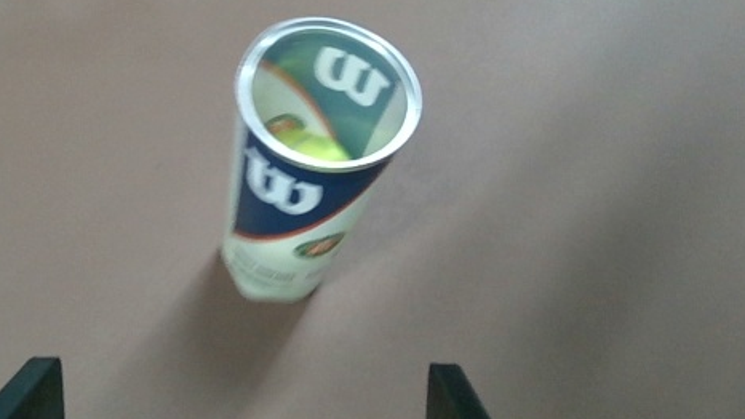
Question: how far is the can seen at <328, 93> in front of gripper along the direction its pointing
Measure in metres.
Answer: Close to 0.145 m.

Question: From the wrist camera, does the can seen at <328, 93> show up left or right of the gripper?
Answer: Right.

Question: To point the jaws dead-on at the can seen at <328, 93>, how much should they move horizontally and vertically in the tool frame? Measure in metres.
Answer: Move 0.031 m right and 0.084 m up.

